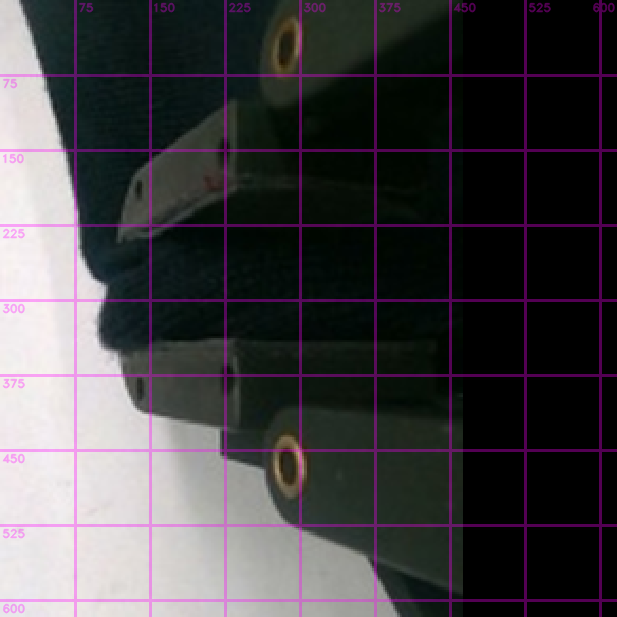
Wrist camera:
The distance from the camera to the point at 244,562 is 109 mm.
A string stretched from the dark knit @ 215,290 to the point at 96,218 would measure 34 mm.
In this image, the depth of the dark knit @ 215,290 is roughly 103 mm.
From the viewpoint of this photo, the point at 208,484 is 115 mm away.
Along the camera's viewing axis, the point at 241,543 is 110 mm out.
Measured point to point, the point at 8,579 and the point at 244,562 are 50 mm apart.
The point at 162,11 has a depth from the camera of 138 mm.
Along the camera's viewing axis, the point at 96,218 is 126 mm out.
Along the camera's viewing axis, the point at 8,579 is 130 mm out.
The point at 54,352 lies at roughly 137 mm from the camera.
